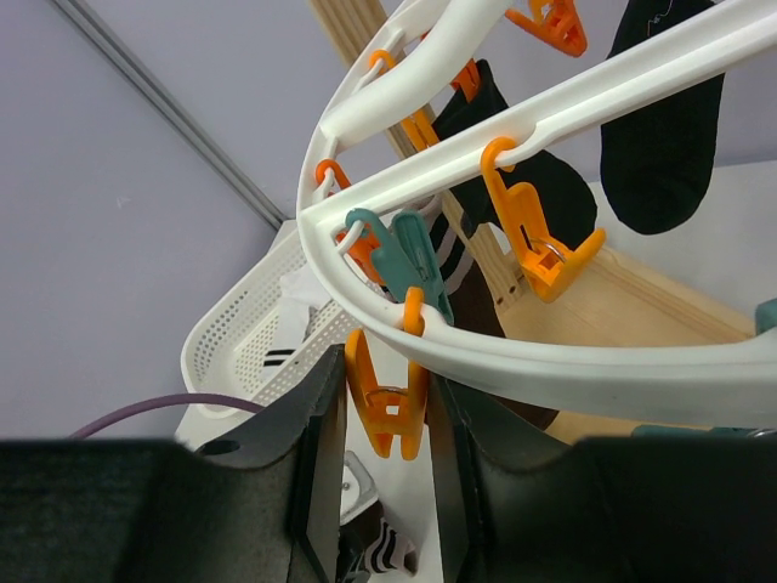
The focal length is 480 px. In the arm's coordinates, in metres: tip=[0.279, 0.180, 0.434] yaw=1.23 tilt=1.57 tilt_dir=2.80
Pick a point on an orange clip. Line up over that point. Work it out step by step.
Orange clip: pixel (551, 266)
Spot straight below the gripper: (387, 358)
Offset right in the image ≈ 0.054 m
Offset up in the image ≈ 0.037 m
Image right, in the arm's axes = (cos(yaw), sin(yaw)) = (cos(1.23), sin(1.23)) = (0.334, 0.942)
Image up, in the arm's axes = (-sin(yaw), cos(yaw)) = (-0.942, 0.334)
Move = offset right × image right + offset up × image up = 0.054 × (0.334, 0.942) + 0.037 × (-0.942, 0.334) = (-0.017, 0.063) m
Goal = tip + move = (0.279, 0.180) + (-0.017, 0.063) = (0.262, 0.243) m
Distance to move = √((-0.017)² + 0.063²) = 0.065 m
Lined up to begin with (within 0.02 m)? 0.065 ≥ 0.02, so no
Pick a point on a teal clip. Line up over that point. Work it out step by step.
Teal clip: pixel (403, 260)
Spot straight below the gripper: (387, 358)
Offset right in the image ≈ 0.010 m
Offset up in the image ≈ 0.032 m
Image right, in the arm's axes = (cos(yaw), sin(yaw)) = (cos(1.23), sin(1.23)) = (0.334, 0.942)
Image up, in the arm's axes = (-sin(yaw), cos(yaw)) = (-0.942, 0.334)
Move = offset right × image right + offset up × image up = 0.010 × (0.334, 0.942) + 0.032 × (-0.942, 0.334) = (-0.027, 0.020) m
Goal = tip + move = (0.279, 0.180) + (-0.027, 0.020) = (0.252, 0.200) m
Distance to move = √((-0.027)² + 0.020²) = 0.034 m
Lined up to begin with (within 0.02 m)? 0.034 ≥ 0.02, so no
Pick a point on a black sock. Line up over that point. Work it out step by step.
Black sock: pixel (567, 201)
Spot straight below the gripper: (387, 358)
Offset right in the image ≈ 0.068 m
Offset up in the image ≈ 0.113 m
Image right, in the arm's axes = (cos(yaw), sin(yaw)) = (cos(1.23), sin(1.23)) = (0.334, 0.942)
Image up, in the arm's axes = (-sin(yaw), cos(yaw)) = (-0.942, 0.334)
Move = offset right × image right + offset up × image up = 0.068 × (0.334, 0.942) + 0.113 × (-0.942, 0.334) = (-0.084, 0.102) m
Goal = tip + move = (0.279, 0.180) + (-0.084, 0.102) = (0.195, 0.282) m
Distance to move = √((-0.084)² + 0.102²) = 0.132 m
Lined up to begin with (within 0.02 m)? 0.132 ≥ 0.02, so no
